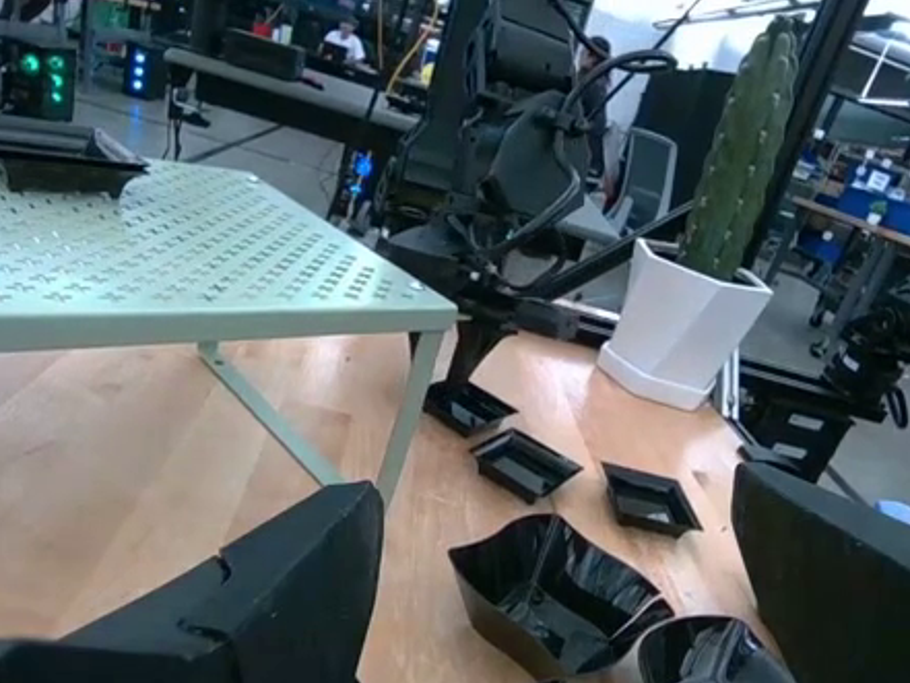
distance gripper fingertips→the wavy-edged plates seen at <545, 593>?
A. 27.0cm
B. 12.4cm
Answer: A
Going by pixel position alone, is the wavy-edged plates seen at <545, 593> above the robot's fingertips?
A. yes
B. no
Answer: B
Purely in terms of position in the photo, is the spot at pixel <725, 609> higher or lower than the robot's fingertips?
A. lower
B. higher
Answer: A
